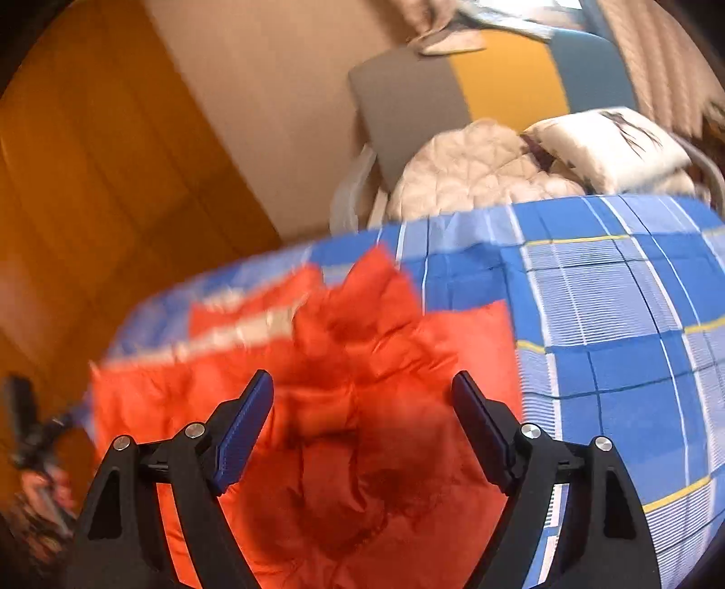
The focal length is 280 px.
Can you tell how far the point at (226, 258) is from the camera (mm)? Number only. 1380
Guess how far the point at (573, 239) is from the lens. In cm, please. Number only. 27.1
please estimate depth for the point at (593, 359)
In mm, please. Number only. 176
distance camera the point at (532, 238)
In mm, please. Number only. 301
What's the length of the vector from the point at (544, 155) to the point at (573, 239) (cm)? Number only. 56.8
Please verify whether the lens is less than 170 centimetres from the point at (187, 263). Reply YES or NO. YES
